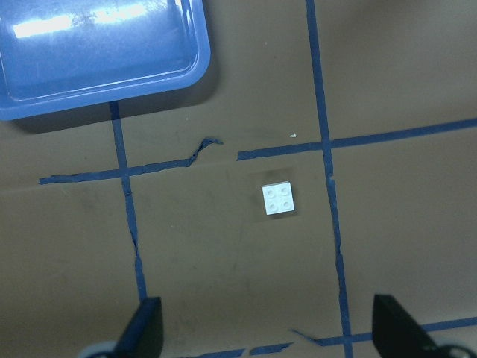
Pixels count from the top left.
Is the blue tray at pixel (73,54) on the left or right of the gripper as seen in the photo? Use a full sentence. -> The side of the gripper that the blue tray at pixel (73,54) is on is the left.
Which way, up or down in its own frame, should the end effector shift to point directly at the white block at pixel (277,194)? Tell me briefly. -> Move up.
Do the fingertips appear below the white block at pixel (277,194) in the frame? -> Yes.
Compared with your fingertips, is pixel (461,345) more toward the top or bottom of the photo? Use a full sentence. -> Pixel (461,345) is closer to the bottom edge than the fingertips.
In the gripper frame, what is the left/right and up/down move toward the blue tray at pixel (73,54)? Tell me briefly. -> Go 8.1 inches left and 7.1 inches up.
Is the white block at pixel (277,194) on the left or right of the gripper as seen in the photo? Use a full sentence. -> The side of the gripper that the white block at pixel (277,194) is on is the right.
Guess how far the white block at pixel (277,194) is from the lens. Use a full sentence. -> The distance from the camera to the white block at pixel (277,194) is 15.1 inches.
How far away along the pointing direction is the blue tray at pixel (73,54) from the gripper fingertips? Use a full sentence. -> The forward distance from the fingertips along the gripper's pointing direction to the blue tray at pixel (73,54) is 10.0 inches.
